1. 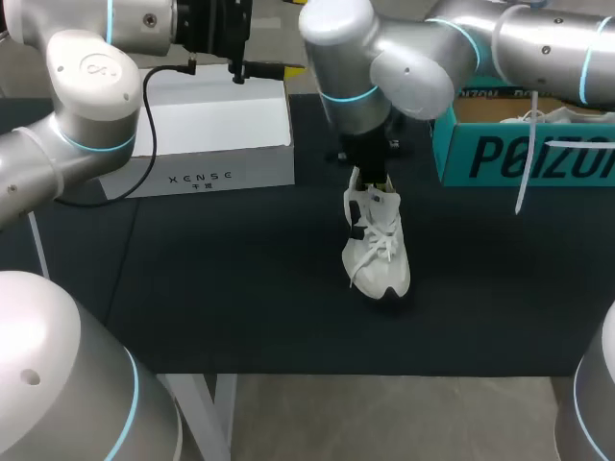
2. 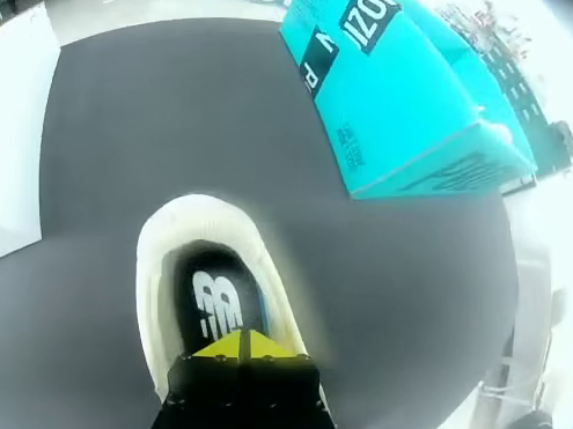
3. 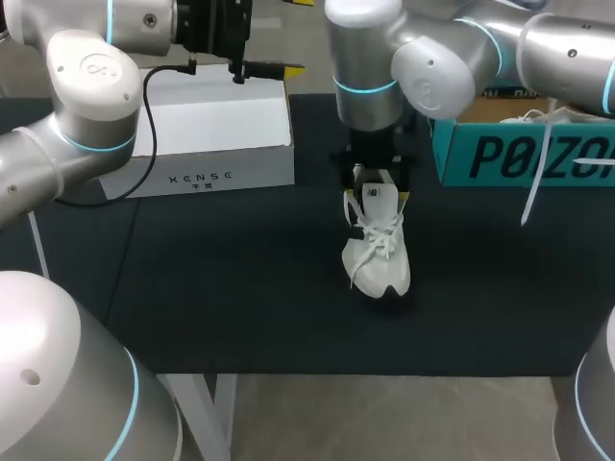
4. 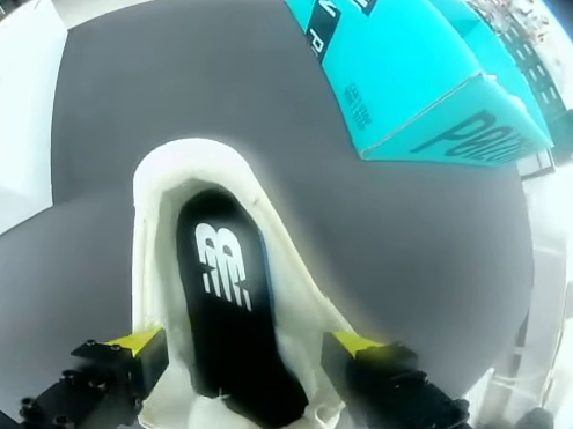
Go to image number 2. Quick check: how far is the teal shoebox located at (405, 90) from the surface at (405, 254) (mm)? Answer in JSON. {"value_mm": 181}
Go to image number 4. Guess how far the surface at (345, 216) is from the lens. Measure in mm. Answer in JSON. {"value_mm": 220}
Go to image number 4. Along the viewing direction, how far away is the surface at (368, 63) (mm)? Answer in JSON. {"value_mm": 176}
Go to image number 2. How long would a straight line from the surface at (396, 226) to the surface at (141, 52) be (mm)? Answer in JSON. {"value_mm": 367}
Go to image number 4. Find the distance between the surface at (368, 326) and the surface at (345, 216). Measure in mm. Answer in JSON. {"value_mm": 108}
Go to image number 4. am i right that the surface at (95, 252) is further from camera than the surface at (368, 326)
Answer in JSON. {"value": false}
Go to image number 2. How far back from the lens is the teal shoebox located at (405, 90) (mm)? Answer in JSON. {"value_mm": 149}
